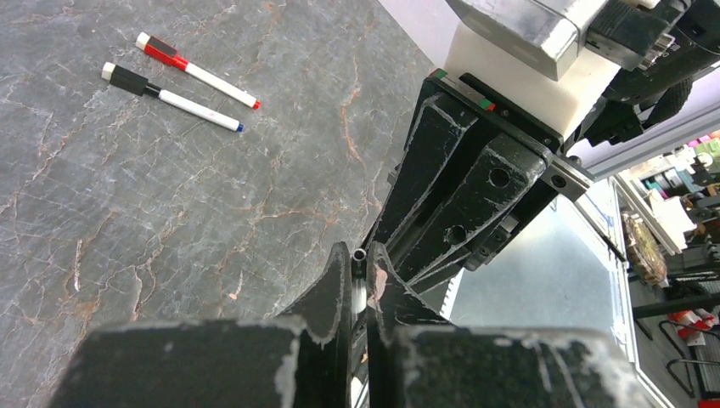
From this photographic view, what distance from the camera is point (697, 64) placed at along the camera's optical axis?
0.487 ft

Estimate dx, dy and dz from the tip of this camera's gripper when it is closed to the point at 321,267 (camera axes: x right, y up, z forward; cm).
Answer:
(-3.9, -3.9, 19.3)

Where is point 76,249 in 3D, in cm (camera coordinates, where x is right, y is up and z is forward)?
(-18.6, -2.8, 23.4)

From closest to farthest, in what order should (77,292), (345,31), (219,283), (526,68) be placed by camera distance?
1. (526,68)
2. (77,292)
3. (219,283)
4. (345,31)

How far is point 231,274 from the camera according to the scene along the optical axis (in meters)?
0.288

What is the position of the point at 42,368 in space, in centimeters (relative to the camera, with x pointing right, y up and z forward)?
(-18.0, -9.1, 20.3)

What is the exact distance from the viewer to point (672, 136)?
0.607 metres

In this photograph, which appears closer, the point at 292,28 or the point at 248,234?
the point at 248,234

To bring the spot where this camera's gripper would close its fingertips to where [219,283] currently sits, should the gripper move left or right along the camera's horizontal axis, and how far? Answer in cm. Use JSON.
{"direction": "left", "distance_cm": 11.0}

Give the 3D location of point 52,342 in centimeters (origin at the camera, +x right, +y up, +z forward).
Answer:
(-18.0, -7.9, 20.9)

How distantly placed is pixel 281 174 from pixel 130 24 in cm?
18.5

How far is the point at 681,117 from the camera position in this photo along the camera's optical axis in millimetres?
593

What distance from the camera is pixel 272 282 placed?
0.307 m

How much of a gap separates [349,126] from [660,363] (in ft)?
11.706

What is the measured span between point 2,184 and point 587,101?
317 mm

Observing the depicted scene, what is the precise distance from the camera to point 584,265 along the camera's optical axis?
0.713 metres

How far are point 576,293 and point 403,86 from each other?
1.538 feet

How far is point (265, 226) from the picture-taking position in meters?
0.323

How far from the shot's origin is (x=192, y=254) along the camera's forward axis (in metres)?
0.276

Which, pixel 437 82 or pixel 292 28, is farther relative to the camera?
pixel 292 28

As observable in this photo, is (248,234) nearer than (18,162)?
No

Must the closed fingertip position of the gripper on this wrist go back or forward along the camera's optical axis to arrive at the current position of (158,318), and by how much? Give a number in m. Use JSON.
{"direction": "forward", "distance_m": 0.096}

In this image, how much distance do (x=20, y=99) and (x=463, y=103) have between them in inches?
11.56

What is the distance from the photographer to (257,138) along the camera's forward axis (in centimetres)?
35.6

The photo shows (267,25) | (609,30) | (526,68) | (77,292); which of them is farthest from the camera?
(267,25)

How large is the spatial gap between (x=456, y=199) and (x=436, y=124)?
0.104 ft

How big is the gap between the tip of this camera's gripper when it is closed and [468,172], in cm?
5.7
